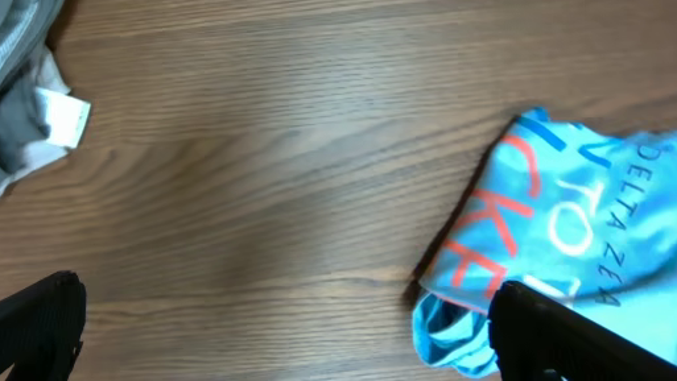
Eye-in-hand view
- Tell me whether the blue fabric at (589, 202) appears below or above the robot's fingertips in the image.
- In the image, the blue fabric at (589, 202) is above the robot's fingertips.
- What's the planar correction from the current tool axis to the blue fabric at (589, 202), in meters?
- You'd move 0.221 meters to the right and 0.105 meters down.
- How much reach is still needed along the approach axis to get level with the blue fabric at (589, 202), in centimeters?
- About 19.3 centimeters along the axis.
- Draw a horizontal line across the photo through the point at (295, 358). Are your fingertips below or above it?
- In the photo, the fingertips are above the point at (295, 358).
